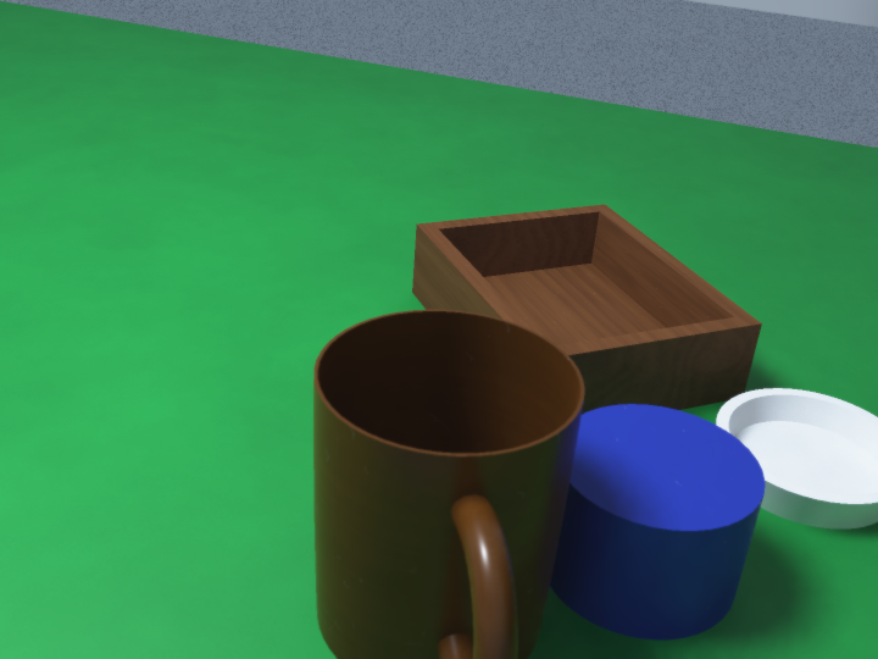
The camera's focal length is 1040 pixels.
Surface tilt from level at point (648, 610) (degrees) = 90
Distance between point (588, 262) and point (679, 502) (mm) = 230
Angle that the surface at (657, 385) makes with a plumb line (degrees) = 0
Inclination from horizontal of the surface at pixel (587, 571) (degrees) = 90
